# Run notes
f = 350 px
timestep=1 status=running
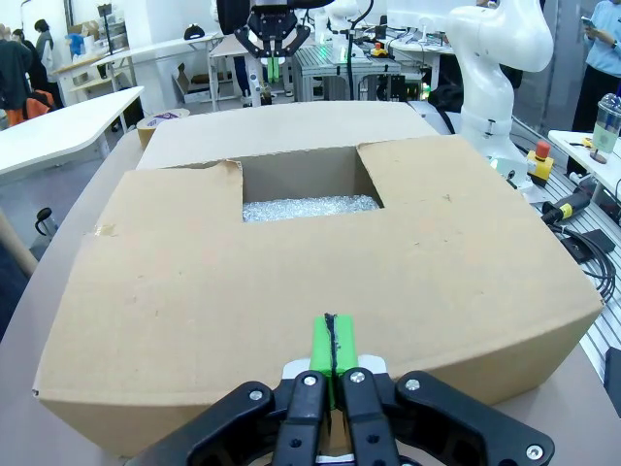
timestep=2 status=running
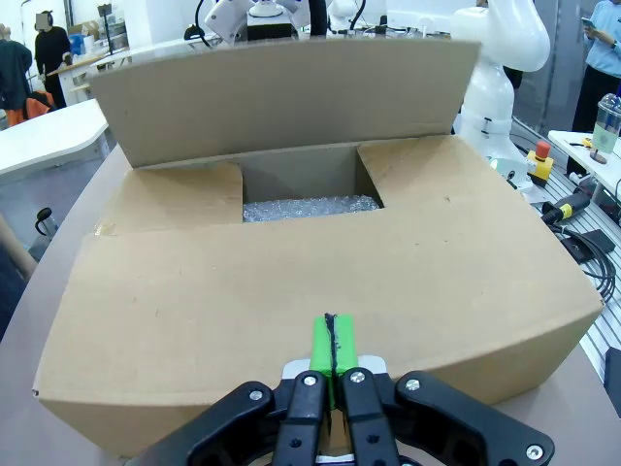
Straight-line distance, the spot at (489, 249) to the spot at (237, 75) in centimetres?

22.8 centimetres

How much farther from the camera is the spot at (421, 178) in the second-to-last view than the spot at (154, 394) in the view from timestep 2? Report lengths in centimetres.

14.0 centimetres

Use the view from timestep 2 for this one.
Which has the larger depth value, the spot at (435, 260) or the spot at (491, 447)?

the spot at (435, 260)

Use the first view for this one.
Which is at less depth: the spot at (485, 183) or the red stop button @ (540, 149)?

the spot at (485, 183)

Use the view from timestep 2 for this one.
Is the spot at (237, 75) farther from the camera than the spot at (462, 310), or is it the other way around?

the spot at (237, 75)

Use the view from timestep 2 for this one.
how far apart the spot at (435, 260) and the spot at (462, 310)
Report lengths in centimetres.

4.0 centimetres

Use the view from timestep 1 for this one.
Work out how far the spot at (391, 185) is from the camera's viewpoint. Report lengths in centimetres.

27.5 centimetres

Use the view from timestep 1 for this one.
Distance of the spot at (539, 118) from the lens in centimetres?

298.3 centimetres

